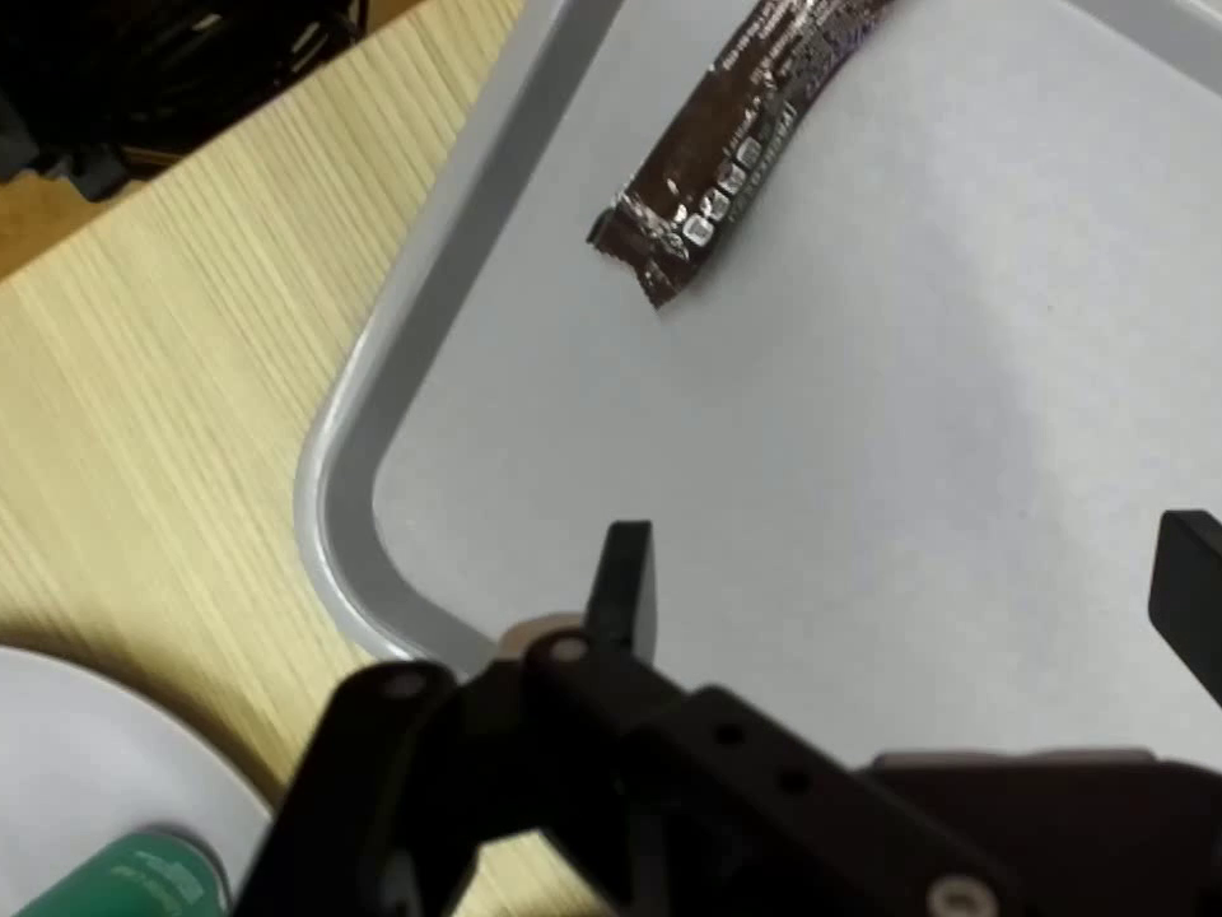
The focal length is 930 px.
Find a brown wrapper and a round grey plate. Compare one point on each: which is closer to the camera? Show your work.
Brown wrapper: at (679, 208), depth ≈ 26.3 cm
Round grey plate: at (56, 766), depth ≈ 34.7 cm
Compare the depths: 26.3 < 34.7
Closer: brown wrapper
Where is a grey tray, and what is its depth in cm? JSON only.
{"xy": [1120, 282], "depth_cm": 28.0}
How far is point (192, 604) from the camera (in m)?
0.335
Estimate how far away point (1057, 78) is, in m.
0.273
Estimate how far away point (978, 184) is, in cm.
28.0
